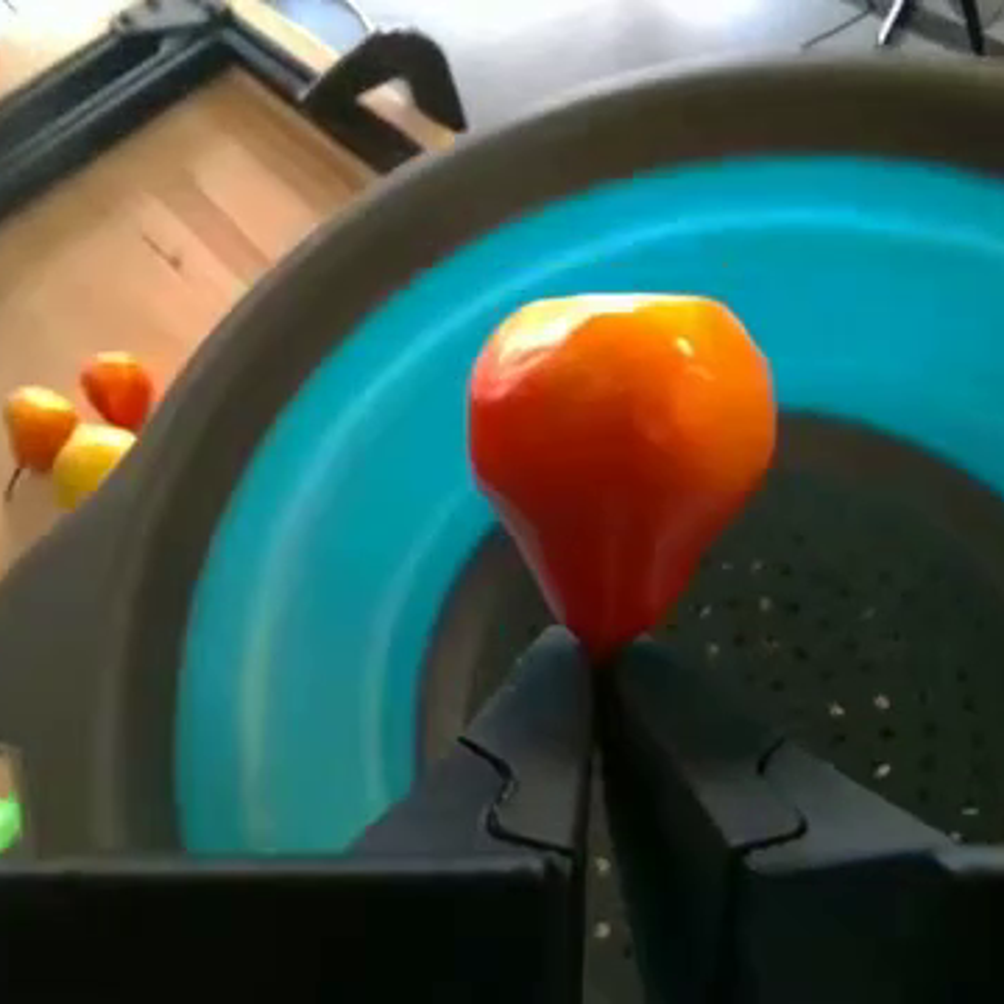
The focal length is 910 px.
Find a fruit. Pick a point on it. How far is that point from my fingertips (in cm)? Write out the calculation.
Where the fingertips would meet: at (604, 654), depth ≈ 10.9 cm
Fruit: at (620, 389), depth ≈ 8.5 cm
Ahead = object depth - fingertip depth = 8.5 - 10.9 = -2.4 cm
Right of the fingertips ≈ -0.1 cm
Down from the fingertips ≈ -2.9 cm
Total distance = √(ahead² + right² + down²) = √((-2.4)² + (-0.1)² + (-2.9)²) = 3.8 cm
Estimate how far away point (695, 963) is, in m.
0.068
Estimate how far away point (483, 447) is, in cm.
9.3
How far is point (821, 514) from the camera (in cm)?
19.8
